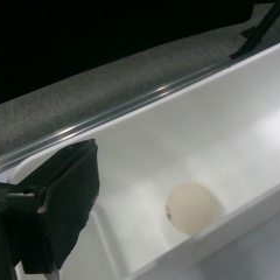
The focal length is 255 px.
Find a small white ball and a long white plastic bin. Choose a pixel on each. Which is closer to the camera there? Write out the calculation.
Small white ball: at (190, 207), depth: about 23.3 cm
Long white plastic bin: at (257, 127), depth: about 27.2 cm
Compare the depths: 23.3 < 27.2
Answer: small white ball
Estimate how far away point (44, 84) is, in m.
1.164
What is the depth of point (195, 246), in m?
0.138
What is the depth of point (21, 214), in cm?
6.0
